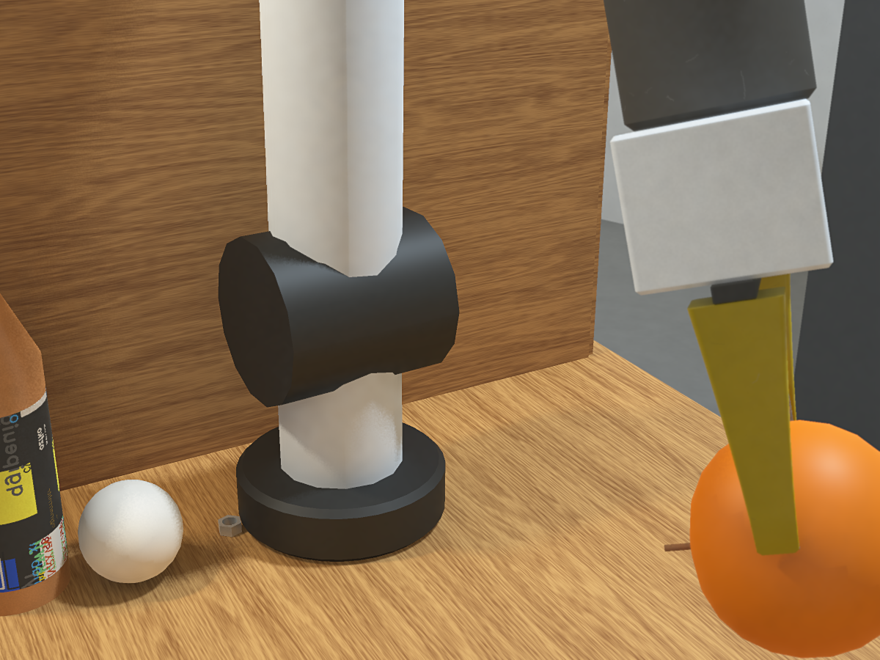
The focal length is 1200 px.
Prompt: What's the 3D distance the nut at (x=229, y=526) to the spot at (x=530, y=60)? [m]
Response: 0.377

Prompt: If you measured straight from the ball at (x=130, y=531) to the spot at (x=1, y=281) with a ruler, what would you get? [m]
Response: 0.172

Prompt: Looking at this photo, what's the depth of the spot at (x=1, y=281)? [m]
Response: 0.695

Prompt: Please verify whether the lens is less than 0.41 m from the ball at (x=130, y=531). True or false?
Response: False.

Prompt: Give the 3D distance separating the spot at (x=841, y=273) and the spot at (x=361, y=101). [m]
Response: 1.763

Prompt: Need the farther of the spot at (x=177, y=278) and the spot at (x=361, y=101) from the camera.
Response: spot at (x=177, y=278)

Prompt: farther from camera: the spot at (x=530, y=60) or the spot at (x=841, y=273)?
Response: spot at (x=841, y=273)

